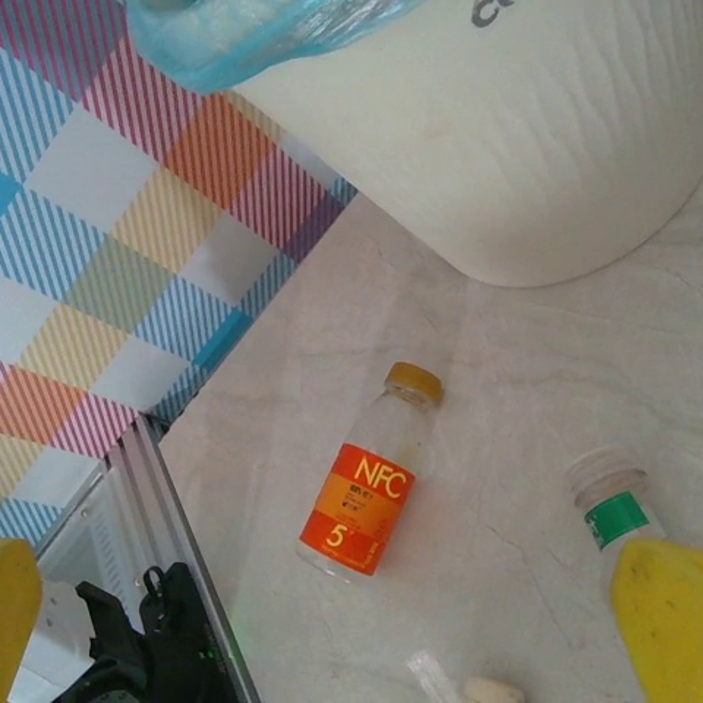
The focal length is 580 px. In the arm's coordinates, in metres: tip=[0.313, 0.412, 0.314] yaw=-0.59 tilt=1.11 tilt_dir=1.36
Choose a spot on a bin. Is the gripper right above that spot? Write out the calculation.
Bin: pixel (514, 147)
Spot straight below the gripper: (669, 648)
Offset right in the picture ~ 0.019 m, after correcting for the viewing angle (in raw pixels, the point is left of the landing spot)
Offset up in the picture ~ 0.218 m
Picture right, in the arm's axes = (cos(yaw), sin(yaw)) = (cos(-0.59), sin(-0.59)) = (0.831, -0.556)
Picture up, in the arm's axes = (-sin(yaw), cos(yaw)) = (0.556, 0.831)
Move = offset right * picture right + offset up * picture up = 0.019 * (0.831, -0.556) + 0.218 * (0.556, 0.831) = (0.137, 0.171) m
Goal = tip + move = (0.313, 0.412) + (0.137, 0.171) = (0.450, 0.583) m
Distance to move = sqrt(0.137**2 + 0.171**2) = 0.219 m
Lined up (within 0.02 m)? 0.219 >= 0.02, so no
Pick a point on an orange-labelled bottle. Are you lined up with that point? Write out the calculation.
Orange-labelled bottle: pixel (361, 506)
Spot straight below the gripper: (669, 648)
Offset right in the picture ~ -0.153 m
Offset up in the picture ~ 0.091 m
Picture right, in the arm's axes = (cos(yaw), sin(yaw)) = (cos(-0.59), sin(-0.59)) = (0.831, -0.556)
Picture up, in the arm's axes = (-sin(yaw), cos(yaw)) = (0.556, 0.831)
Move = offset right * picture right + offset up * picture up = -0.153 * (0.831, -0.556) + 0.091 * (0.556, 0.831) = (-0.077, 0.161) m
Goal = tip + move = (0.313, 0.412) + (-0.077, 0.161) = (0.236, 0.573) m
Distance to move = sqrt((-0.077)**2 + 0.161**2) = 0.178 m
Lined up (within 0.02 m)? 0.178 >= 0.02, so no
